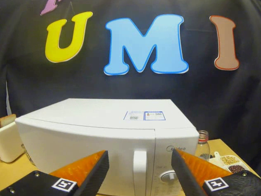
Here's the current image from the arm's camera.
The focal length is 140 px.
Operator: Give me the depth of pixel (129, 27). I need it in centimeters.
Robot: 51.5 cm, roughly.
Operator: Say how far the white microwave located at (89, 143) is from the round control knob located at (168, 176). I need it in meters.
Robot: Estimated: 0.148 m.
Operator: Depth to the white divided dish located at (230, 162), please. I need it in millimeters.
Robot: Roughly 304 mm from the viewpoint.
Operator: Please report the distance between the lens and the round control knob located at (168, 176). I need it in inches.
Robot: 7.4 in, roughly.
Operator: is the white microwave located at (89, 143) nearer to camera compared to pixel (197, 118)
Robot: yes
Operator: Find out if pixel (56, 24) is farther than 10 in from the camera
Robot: yes
